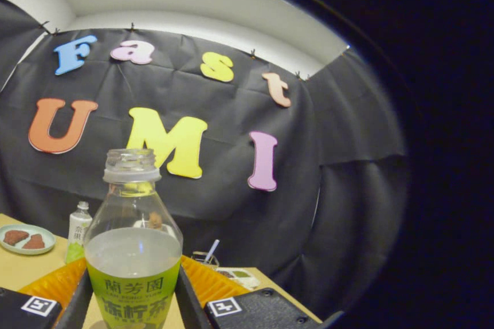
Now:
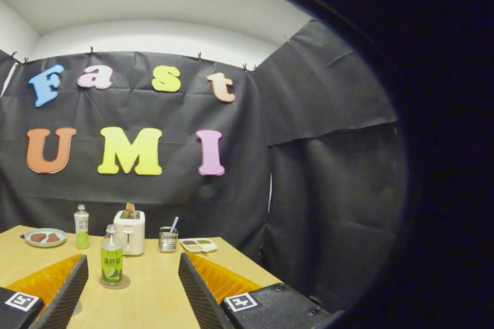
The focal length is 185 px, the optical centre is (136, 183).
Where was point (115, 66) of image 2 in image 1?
[158, 44]
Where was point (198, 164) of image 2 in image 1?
[247, 173]
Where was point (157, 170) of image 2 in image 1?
[196, 172]
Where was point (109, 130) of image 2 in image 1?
[141, 112]
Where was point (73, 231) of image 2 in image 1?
[66, 237]
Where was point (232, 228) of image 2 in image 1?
[267, 257]
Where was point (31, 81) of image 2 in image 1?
[57, 49]
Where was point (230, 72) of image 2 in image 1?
[284, 76]
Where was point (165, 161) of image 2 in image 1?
[207, 162]
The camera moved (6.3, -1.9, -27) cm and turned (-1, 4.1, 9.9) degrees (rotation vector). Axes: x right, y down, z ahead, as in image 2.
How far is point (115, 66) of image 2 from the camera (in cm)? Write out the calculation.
Match in image 1: (158, 44)
Lens distortion: too large to triangulate
Depth: about 101.1 cm
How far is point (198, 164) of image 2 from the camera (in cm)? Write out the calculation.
Match in image 1: (247, 173)
Lens distortion: too large to triangulate
Depth: about 98.4 cm
